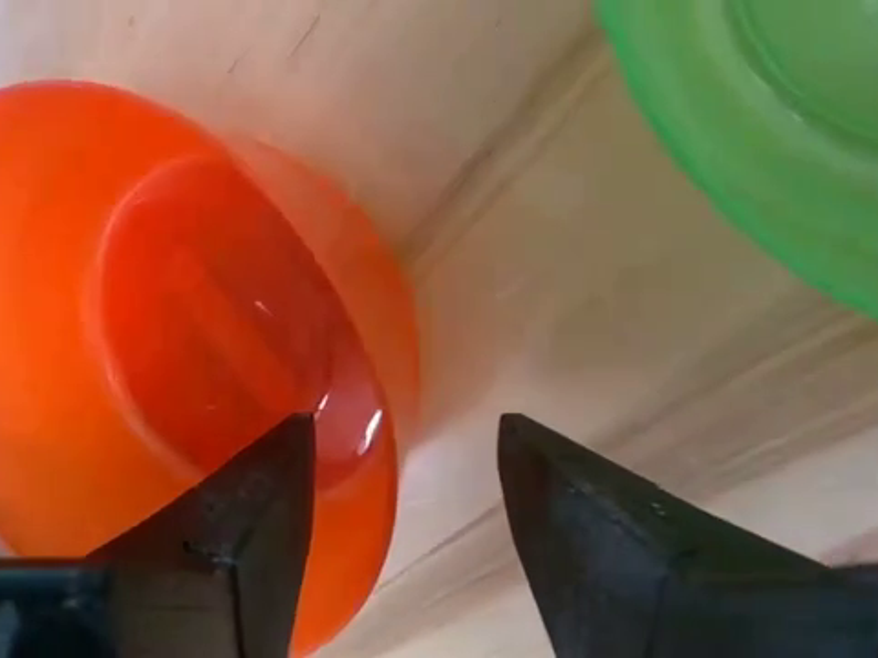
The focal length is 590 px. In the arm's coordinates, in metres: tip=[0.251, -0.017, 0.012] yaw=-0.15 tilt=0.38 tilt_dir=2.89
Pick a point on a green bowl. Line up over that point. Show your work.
Green bowl: at (781, 84)
Where the gripper would land: (469, 348)
Gap right in the picture ≈ 0.058 m
Gap up in the picture ≈ 0.062 m
Picture right, in the arm's axes = (cos(yaw), sin(yaw)) = (cos(-0.15), sin(-0.15)) = (0.989, -0.149)
Picture up, in the arm's axes = (-sin(yaw), cos(yaw)) = (0.149, 0.989)
Move = gap right × picture right + gap up × picture up = 0.058 × (0.989, -0.149) + 0.062 × (0.149, 0.989) = (0.067, 0.053) m
Target = tip + move = (0.251, -0.017) + (0.067, 0.053) = (0.318, 0.036) m
Distance to move = √(0.067² + 0.053²) = 0.085 m
Lined up before the move (within 0.02 m)? 0.085 ≥ 0.02, so no
